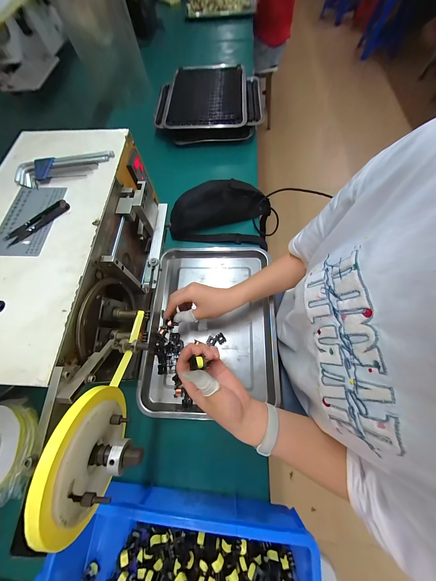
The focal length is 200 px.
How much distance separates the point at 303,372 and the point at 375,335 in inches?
6.06

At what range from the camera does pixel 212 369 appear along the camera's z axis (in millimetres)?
316

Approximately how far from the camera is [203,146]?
2.392 ft

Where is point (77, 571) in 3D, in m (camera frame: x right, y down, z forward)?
(-0.221, 0.443, 0.317)

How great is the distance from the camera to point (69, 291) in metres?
0.260

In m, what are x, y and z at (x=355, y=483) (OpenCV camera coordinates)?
(0.186, 0.262, 0.274)

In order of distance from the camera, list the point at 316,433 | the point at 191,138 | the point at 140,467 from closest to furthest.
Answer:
the point at 316,433 → the point at 140,467 → the point at 191,138

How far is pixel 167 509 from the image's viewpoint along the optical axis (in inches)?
11.68

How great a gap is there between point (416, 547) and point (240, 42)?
5.580 feet

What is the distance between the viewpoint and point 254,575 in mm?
269

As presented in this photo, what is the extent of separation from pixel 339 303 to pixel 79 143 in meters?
0.497

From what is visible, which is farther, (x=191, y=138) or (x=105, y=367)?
(x=191, y=138)

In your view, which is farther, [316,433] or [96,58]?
[96,58]

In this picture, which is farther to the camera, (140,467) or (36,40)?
(36,40)

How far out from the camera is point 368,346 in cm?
21.7

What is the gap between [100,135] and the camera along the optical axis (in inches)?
14.61

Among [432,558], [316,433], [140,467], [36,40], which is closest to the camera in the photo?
[432,558]

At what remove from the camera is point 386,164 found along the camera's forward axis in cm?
20.9

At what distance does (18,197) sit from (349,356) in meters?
0.534

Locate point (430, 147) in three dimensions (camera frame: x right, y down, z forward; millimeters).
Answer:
(185, -124, 176)

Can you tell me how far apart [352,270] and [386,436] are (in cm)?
16.7

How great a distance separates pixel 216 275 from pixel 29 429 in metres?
0.483

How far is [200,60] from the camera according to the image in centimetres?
108.2
